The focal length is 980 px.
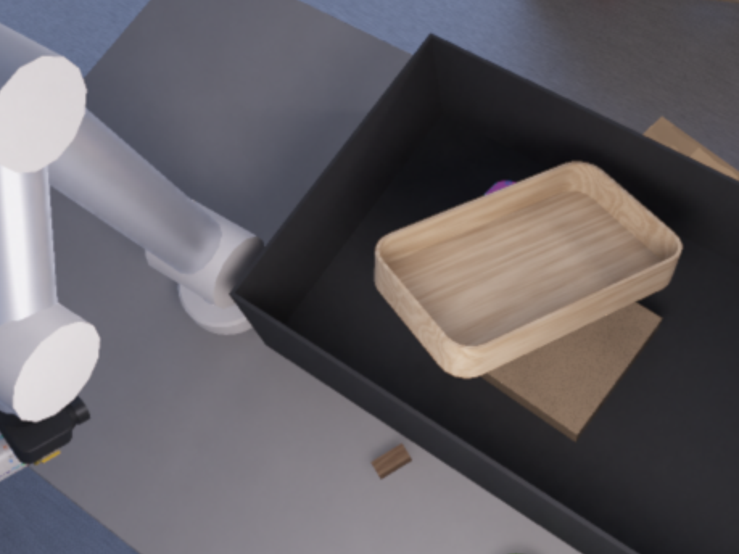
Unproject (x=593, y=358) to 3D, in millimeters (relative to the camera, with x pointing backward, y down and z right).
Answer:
(-1129, 94, 257)

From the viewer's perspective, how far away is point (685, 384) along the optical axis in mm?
1138

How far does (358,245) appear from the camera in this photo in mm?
1272

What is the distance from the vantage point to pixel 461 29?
237.3cm

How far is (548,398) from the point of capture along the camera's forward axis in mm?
1118

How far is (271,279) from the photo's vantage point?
114.5 centimetres

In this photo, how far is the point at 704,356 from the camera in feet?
3.76

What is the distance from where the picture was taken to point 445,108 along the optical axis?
1.31 meters

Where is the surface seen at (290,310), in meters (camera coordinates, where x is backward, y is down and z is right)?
(-1.236, 0.042, -0.100)

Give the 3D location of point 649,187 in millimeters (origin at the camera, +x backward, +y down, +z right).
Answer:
(-1161, -105, 330)

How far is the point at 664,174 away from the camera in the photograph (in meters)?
1.12

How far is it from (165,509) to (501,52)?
151.9cm

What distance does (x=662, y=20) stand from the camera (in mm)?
2298
